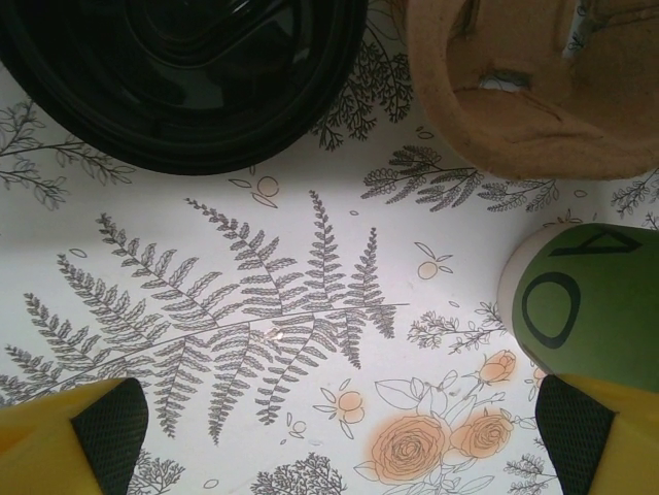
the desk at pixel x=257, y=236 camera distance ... 14.7 cm
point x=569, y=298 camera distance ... 13.7 cm
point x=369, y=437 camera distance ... 18.4 cm
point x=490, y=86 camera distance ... 14.9 cm
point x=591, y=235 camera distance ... 14.8 cm
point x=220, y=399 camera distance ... 16.3 cm
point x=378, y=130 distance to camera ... 14.6 cm
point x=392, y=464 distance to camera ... 19.2 cm
